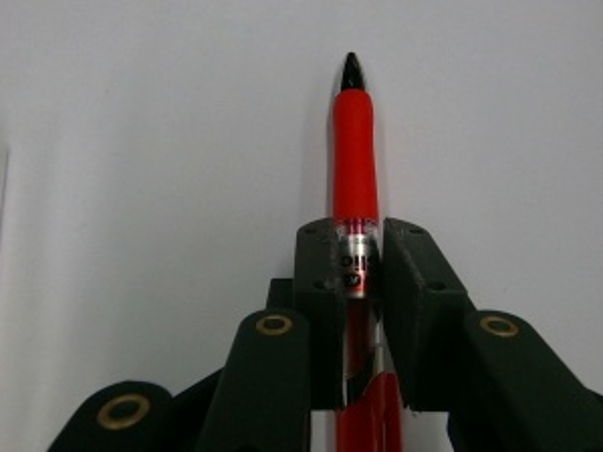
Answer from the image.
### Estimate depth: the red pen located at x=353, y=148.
3.9 in

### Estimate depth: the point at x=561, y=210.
4.6 in

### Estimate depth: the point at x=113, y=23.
5.7 in

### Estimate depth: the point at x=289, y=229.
4.6 in

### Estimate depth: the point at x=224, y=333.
4.3 in

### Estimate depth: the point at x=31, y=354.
4.3 in

